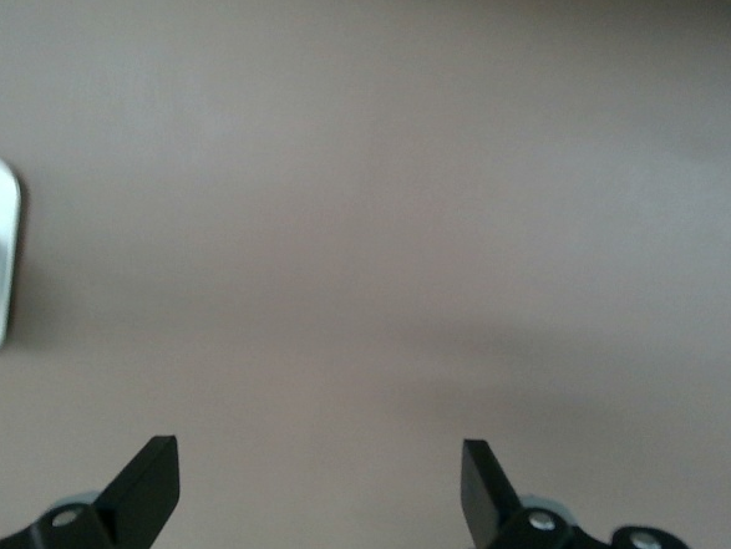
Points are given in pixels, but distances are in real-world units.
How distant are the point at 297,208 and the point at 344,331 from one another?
0.481 ft

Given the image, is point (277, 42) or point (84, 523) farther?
point (277, 42)

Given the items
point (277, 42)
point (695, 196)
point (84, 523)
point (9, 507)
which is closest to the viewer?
point (84, 523)

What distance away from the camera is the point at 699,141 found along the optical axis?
519mm

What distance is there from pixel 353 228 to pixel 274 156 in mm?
114

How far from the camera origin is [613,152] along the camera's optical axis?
51.9 cm

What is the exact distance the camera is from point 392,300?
54.0 centimetres

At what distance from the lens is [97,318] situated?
1.761ft

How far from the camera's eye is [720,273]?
54.3 cm

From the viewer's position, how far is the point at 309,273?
53.3 cm

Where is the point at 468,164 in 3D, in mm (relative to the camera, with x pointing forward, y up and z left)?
(518, 117, -111)

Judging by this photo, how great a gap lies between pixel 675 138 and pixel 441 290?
0.298 m

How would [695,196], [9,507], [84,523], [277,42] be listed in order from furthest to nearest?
[9,507] > [695,196] > [277,42] > [84,523]

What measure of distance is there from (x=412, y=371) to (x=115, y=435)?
14.11 inches

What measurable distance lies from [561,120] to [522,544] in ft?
1.645

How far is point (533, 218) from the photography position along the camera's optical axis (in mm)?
529

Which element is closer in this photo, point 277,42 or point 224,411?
point 277,42

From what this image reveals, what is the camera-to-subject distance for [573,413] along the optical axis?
1.853ft

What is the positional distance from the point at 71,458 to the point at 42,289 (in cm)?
20.6

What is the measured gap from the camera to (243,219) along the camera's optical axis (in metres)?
0.523

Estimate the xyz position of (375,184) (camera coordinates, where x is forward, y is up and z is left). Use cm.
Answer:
(52.0, 9.6, -1.1)

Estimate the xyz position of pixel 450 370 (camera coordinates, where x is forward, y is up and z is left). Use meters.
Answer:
(0.554, -0.110, -0.097)

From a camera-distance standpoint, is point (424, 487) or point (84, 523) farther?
point (424, 487)
